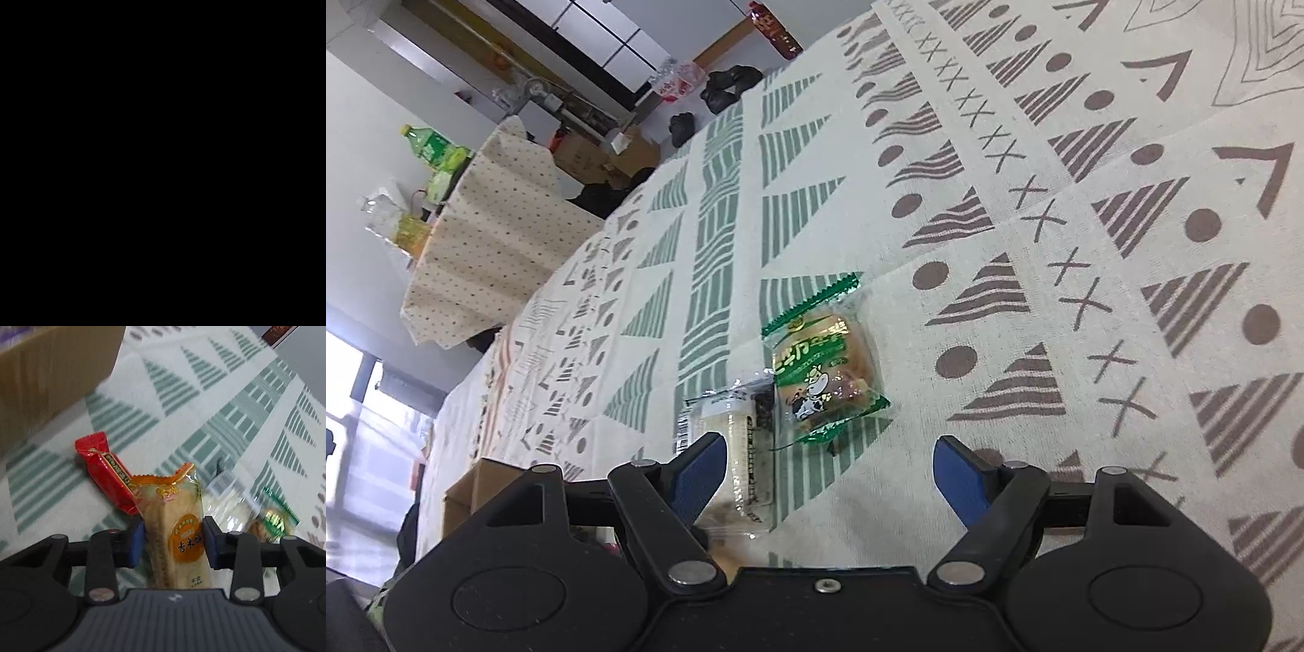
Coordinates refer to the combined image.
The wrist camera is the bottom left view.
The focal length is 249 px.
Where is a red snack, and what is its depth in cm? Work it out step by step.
Pixel: (107, 473)
Opposite edges: (95, 484), (124, 466)
Size in pixels = sqrt((124 - 95)^2 + (484 - 466)^2) = 34 px
Actual size ≈ 2.4 cm
Distance from the camera = focal length * actual size / size in pixels = 249 * 2.4 / 34 = 17.6 cm
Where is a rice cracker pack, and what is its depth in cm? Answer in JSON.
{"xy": [175, 526], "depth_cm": 12.7}
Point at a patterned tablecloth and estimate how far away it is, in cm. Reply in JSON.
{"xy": [210, 379], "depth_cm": 30.8}
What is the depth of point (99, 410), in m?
0.20
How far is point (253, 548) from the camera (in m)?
0.09
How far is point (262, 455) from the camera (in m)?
0.28
